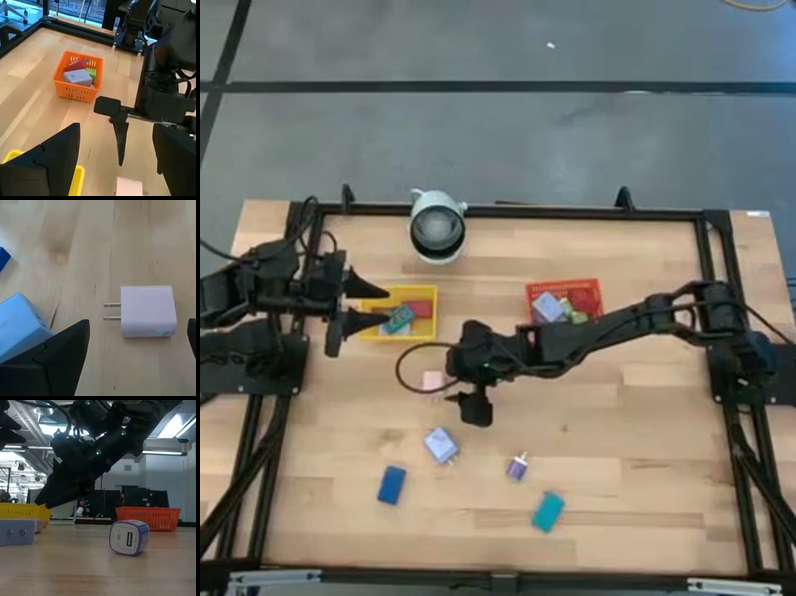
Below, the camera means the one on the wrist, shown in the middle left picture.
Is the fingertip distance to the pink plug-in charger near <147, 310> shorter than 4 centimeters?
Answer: yep
